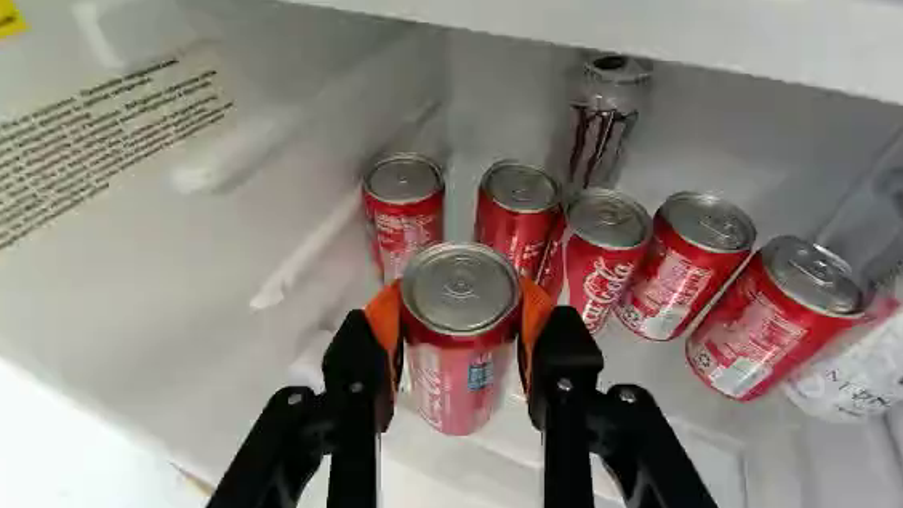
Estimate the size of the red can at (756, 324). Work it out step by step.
Physical span: about 10.5 cm
Edges: (695, 372), (840, 261)
Span in the image = sqrt((840 - 695)^2 + (372 - 261)^2) = 183 px
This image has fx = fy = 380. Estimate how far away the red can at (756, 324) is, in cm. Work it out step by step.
Distance from the camera = focal length * physical span / span in the image = 380 * 10.5 / 183 = 21.8 cm
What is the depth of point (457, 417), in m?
0.21
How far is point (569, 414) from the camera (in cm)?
11.7
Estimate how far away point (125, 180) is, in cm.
13.0
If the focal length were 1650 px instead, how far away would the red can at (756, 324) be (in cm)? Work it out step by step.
Distance from the camera = focal length * physical span / span in the image = 1650 * 10.5 / 183 = 94.7 cm
